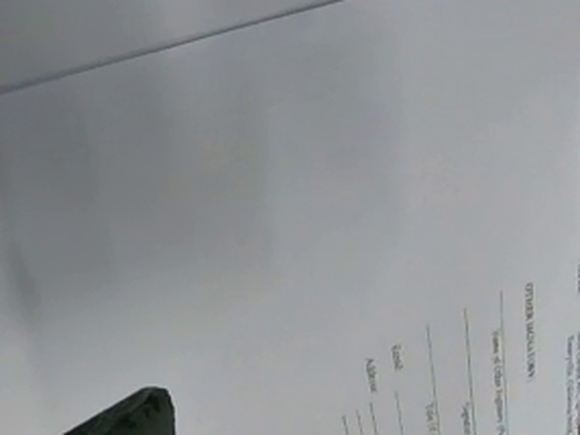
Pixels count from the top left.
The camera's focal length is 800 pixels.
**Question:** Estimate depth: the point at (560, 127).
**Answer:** 220 mm.

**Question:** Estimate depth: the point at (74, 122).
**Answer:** 164 mm.

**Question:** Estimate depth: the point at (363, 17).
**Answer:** 183 mm.

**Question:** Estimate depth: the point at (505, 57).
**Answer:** 203 mm.

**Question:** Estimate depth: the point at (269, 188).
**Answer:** 188 mm.

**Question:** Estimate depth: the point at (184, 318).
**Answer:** 190 mm.

